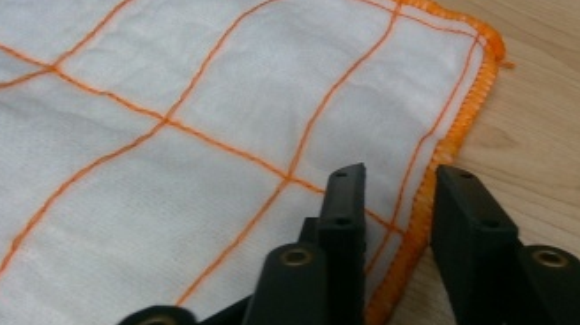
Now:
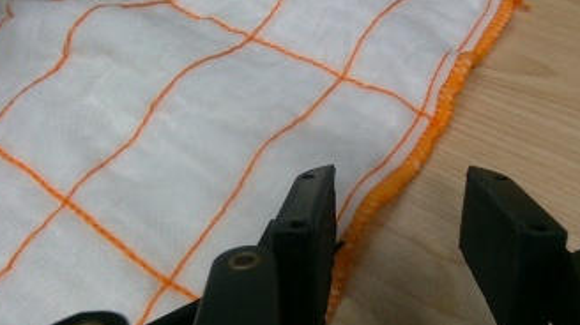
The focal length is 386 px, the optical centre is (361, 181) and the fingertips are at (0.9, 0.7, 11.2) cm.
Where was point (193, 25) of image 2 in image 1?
[84, 108]
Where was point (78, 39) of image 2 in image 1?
out of view
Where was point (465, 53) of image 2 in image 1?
[445, 144]
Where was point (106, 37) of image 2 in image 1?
out of view
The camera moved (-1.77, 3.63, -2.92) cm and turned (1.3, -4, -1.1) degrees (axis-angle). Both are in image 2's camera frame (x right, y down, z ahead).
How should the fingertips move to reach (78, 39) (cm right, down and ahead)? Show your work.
Same point in image 1: out of view, so can't triangulate
Depth by eye ≈ 16.0 cm
Right of the camera ≈ -11.9 cm
Down from the camera ≈ -6.0 cm
From the fingertips = (right, down, depth) − fingertips = (-11.9, -6.0, 16.0) − (0.9, 0.7, 11.2) = (-12.8, -6.7, 4.8) cm
Between the fingers? no
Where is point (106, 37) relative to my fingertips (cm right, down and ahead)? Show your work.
Same point in image 1: out of view, so can't triangulate
Depth by eye ≈ 16.0 cm
Right of the camera = (x − centre x) × depth ÷ focal length = (106 − 361) × 16.0 ÷ 386 = -10.6 cm
Down from the camera = (y − centre y) × depth ÷ focal length = (37 − 181) × 16.0 ÷ 386 = -6.0 cm
From the fingertips = (right, down, depth) − fingertips = (-10.6, -6.0, 16.0) − (0.9, 0.7, 11.2) = (-11.5, -6.7, 4.8) cm
Between the fingers? no
